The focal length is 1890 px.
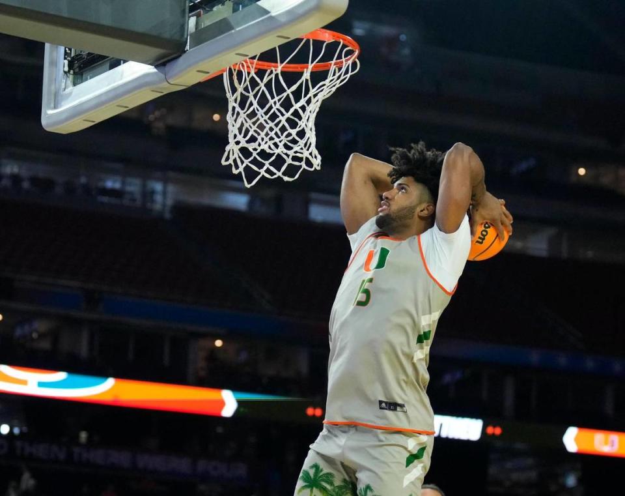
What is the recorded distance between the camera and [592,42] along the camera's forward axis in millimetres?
27281

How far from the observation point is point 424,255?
19.8 ft

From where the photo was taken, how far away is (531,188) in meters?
29.3

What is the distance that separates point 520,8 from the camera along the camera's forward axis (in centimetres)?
2584

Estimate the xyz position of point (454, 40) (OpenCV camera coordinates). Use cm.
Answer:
(214, -313, 2848)

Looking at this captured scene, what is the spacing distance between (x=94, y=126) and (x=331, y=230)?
12.5 ft

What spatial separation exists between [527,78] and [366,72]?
281 cm

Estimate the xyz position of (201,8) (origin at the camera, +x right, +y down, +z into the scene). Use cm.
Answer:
(-37, -80, 632)

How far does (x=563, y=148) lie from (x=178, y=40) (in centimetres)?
2419

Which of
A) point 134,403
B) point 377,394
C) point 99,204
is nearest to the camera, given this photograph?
point 377,394

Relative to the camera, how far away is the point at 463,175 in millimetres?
5910

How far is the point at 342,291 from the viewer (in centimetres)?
618

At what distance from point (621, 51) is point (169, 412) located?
10259mm

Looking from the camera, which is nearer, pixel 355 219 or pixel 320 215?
pixel 355 219

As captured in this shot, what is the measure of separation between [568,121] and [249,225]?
6.44m

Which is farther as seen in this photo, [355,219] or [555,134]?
[555,134]

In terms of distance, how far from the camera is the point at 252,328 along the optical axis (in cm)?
2086

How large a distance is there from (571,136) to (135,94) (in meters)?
23.9

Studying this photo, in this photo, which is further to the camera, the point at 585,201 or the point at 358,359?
the point at 585,201

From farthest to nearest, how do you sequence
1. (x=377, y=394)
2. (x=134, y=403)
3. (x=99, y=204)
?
1. (x=99, y=204)
2. (x=134, y=403)
3. (x=377, y=394)

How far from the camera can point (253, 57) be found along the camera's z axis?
30.5ft

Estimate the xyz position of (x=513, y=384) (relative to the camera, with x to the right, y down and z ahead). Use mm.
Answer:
(2315, 1564, 21703)

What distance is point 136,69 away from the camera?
6.61 metres
